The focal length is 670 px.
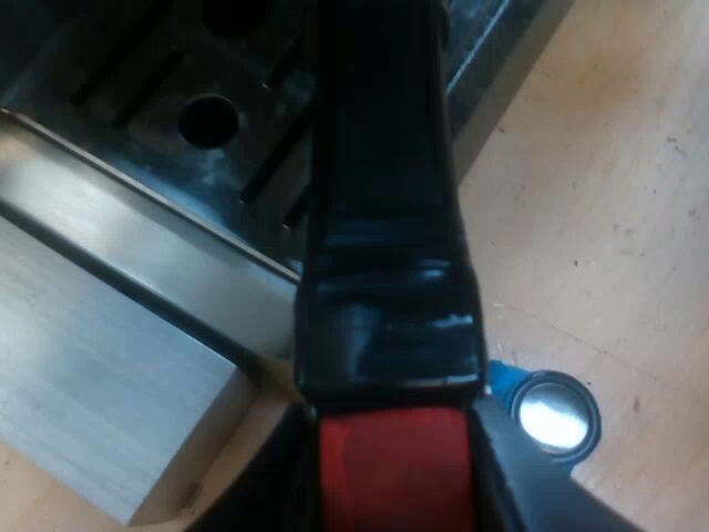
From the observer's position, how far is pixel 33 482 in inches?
9.04

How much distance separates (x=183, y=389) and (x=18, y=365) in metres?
0.047

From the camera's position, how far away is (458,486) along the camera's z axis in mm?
89

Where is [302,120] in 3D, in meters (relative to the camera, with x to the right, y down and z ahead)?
(-0.019, -0.051, 0.211)

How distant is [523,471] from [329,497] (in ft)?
0.082

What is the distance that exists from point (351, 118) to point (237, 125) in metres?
0.112

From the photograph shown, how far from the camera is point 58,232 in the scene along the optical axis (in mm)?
202

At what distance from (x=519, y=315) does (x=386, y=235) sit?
0.164 meters

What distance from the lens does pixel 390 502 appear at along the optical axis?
0.283ft

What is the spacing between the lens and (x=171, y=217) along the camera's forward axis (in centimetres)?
20.1

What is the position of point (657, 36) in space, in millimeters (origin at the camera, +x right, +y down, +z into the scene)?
(127, -107, 292)

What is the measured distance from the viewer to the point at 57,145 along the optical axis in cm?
20.8

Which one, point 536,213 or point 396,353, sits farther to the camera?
point 536,213

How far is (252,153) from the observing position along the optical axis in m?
0.207

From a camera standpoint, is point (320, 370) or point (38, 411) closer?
point (320, 370)

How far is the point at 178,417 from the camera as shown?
7.38 inches

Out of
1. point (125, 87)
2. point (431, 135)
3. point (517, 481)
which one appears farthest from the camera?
point (125, 87)

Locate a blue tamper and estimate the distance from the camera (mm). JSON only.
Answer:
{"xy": [548, 411], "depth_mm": 172}
